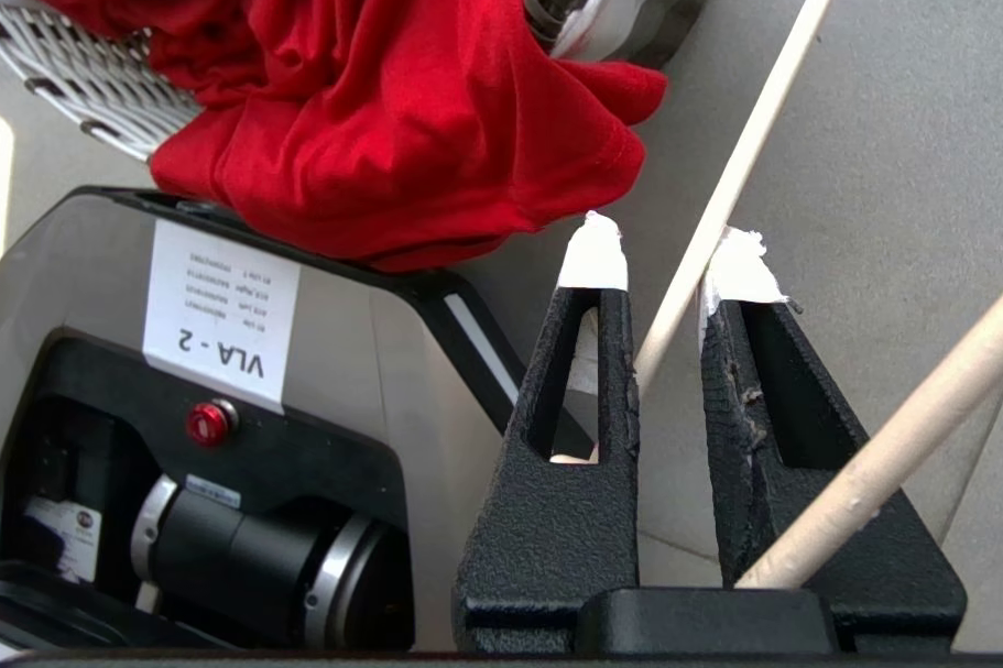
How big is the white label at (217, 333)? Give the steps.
Actual size ≈ 9.2 cm
Edge pixels: (211, 386), (228, 240)
Apparent size = √((228 - 211)² + (386 - 240)²) = 147 px
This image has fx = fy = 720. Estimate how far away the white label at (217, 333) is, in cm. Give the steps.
Distance from the camera = focal length × actual size / apparent size = 720 × 9.2 / 147 = 45.1 cm
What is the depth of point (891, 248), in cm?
56.5
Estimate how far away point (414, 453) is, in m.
0.410
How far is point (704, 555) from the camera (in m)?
0.635
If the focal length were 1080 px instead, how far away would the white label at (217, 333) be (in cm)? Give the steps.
Distance from the camera = focal length × actual size / apparent size = 1080 × 9.2 / 147 = 67.6 cm
